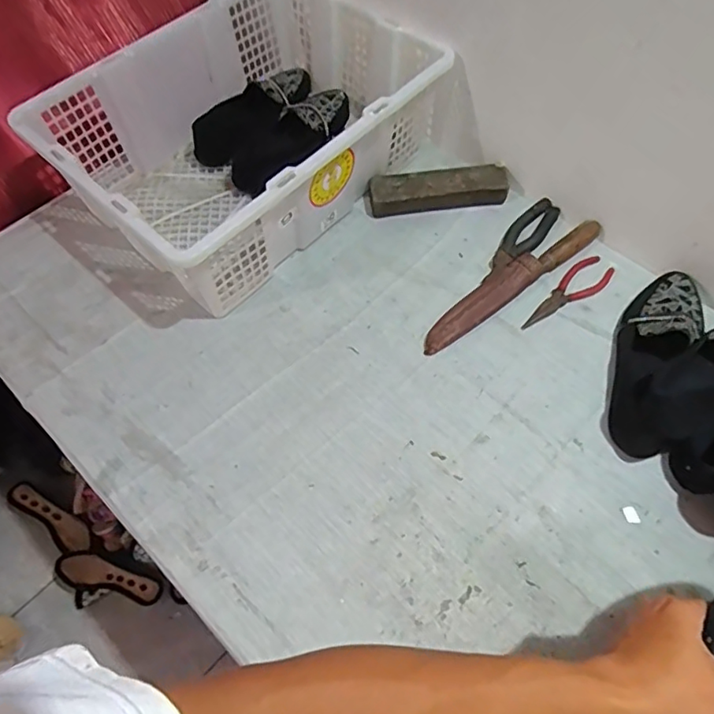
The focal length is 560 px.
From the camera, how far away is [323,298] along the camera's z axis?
74.7 cm

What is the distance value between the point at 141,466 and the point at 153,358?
0.477 ft

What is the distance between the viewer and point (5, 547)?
4.775 ft

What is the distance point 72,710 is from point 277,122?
2.645ft

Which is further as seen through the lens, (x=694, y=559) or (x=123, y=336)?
(x=123, y=336)

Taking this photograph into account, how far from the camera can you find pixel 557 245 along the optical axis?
0.757 m

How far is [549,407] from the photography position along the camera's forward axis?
2.161ft

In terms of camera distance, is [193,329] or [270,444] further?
[193,329]

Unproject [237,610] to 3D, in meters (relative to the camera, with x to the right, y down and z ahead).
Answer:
(-0.121, 0.258, 0.564)

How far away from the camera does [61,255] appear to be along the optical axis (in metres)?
0.794

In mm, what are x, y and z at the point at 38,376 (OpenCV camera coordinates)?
(-395, 24, 689)

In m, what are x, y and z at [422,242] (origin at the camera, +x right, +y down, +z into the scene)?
(0.093, -0.164, 0.793)

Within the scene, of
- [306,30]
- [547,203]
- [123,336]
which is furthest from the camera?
[306,30]

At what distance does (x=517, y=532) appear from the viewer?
0.586 meters

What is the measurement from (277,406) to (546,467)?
31.9 cm

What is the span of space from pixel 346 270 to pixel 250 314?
0.480 ft

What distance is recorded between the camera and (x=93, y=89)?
2.477 feet

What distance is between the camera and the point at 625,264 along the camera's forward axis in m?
0.757

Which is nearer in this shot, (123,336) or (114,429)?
(114,429)

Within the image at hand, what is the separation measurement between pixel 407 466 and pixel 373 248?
1.067ft

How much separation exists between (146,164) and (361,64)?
1.225 feet

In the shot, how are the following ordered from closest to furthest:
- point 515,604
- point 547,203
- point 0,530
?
point 515,604 → point 547,203 → point 0,530

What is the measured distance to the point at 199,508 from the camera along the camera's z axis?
1.984 ft
